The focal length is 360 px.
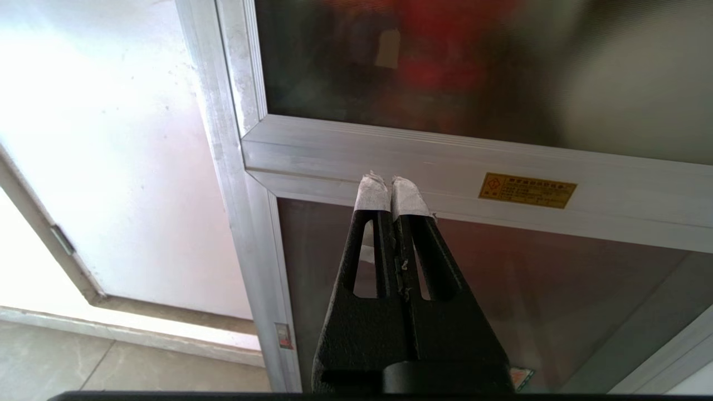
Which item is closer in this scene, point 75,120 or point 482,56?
point 482,56

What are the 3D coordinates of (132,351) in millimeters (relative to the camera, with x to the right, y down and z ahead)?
(-725, 488, 1150)

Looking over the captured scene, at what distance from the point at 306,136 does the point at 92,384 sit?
120.8cm

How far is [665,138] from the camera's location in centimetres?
31.6

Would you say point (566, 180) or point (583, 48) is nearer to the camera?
point (583, 48)

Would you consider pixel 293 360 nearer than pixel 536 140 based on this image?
No

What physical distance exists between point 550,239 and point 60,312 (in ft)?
4.625

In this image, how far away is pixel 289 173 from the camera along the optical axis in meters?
0.400

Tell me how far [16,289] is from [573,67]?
58.79 inches

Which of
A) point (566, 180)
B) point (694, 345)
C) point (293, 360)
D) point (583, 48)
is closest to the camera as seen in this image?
point (583, 48)

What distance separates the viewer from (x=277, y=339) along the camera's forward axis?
0.637 meters

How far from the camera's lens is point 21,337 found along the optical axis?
1.163 m

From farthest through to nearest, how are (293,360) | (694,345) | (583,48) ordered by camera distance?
(293,360)
(694,345)
(583,48)

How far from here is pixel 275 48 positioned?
316 mm

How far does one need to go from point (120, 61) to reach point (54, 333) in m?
1.078

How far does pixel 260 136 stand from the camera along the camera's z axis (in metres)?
0.375

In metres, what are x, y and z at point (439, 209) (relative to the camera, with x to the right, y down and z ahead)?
(0.092, 0.009, 0.401)

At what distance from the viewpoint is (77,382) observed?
1079 millimetres

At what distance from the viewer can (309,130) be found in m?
0.364

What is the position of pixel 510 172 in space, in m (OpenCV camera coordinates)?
(0.155, -0.028, 0.359)

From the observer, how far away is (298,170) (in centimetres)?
39.7

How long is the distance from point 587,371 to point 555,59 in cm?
53.3

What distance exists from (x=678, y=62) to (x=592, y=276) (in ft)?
0.843
